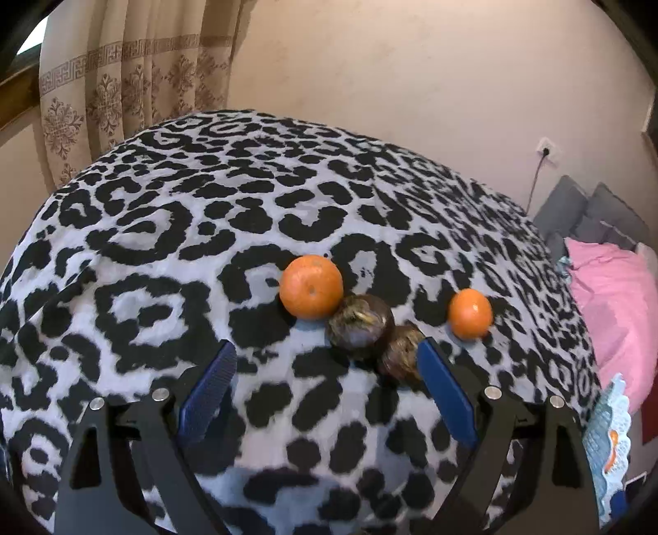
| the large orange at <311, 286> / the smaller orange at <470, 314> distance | 12.2cm |
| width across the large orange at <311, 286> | 3.9cm |
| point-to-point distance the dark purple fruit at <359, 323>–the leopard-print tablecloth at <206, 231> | 13.4cm |
